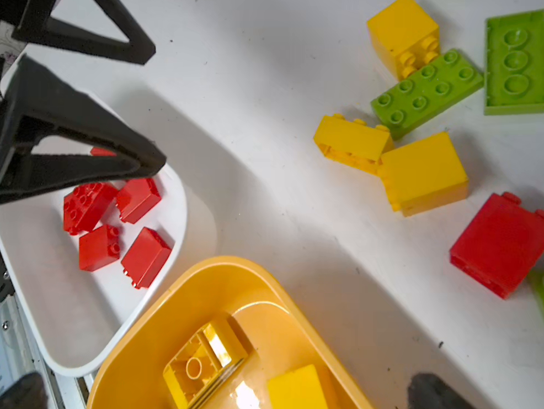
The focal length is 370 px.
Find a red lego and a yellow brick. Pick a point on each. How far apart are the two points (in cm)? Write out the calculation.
Red lego: pixel (499, 247), depth ≈ 18.9 cm
Yellow brick: pixel (422, 172), depth ≈ 22.0 cm
Difference in the image plane ≈ 4.3 cm
Depth difference = 22.0 - 18.9 = 3.1 cm
Total distance = sqrt(difference in the image plane^2 + depth difference^2) = sqrt(4.3^2 + 3.1^2) = 5.3 cm
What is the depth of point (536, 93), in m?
0.224
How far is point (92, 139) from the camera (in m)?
0.149
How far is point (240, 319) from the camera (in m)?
0.275
